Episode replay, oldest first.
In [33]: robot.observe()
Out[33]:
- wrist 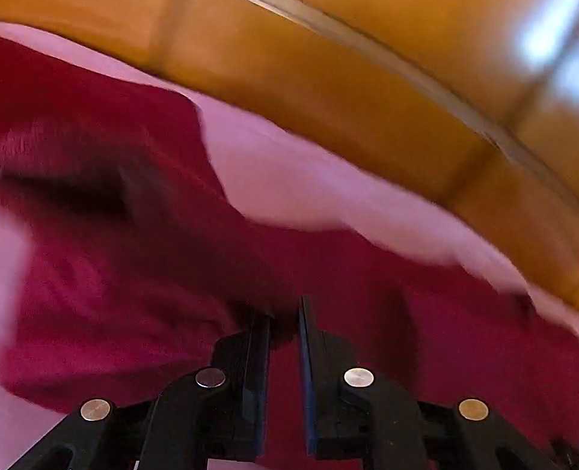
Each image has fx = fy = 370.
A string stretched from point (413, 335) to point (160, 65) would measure 36.6 centimetres.
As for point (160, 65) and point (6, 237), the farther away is point (160, 65).
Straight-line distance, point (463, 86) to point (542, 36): 11.7 centimetres.
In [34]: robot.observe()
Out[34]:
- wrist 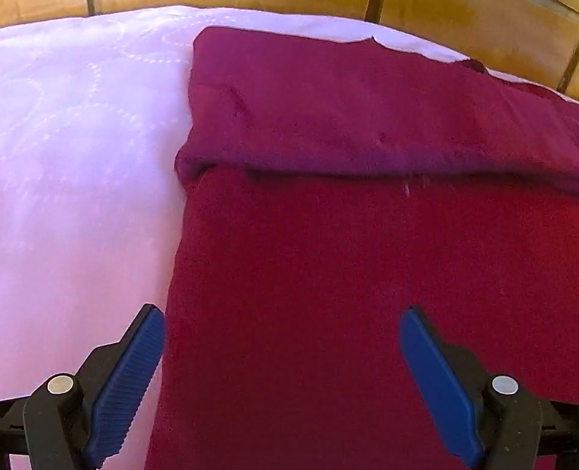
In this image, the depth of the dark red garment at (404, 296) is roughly 16.5 centimetres.
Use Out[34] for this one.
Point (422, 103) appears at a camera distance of 24.3 centimetres.
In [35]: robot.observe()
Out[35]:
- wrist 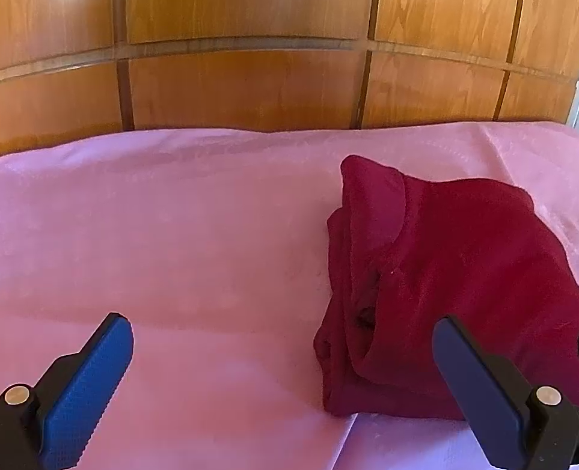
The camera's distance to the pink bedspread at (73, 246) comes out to 30.8 centimetres.
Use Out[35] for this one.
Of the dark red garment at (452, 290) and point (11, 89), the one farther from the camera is point (11, 89).
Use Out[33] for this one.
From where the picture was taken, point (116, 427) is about 6.2 centimetres away.
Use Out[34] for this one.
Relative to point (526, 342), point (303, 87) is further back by 8.2 centimetres.
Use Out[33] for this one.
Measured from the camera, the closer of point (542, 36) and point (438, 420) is point (438, 420).
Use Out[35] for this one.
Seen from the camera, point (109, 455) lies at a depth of 17.0 centimetres.
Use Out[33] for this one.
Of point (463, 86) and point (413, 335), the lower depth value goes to point (413, 335).
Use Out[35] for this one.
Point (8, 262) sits 28.0 centimetres from the camera.
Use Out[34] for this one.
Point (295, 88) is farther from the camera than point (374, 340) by 8.7 centimetres.
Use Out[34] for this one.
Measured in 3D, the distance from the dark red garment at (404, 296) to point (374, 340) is 2.9 centimetres.
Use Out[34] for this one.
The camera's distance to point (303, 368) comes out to 13.8 centimetres.
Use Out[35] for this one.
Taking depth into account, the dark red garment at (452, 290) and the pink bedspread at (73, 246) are 31.8 centimetres apart.
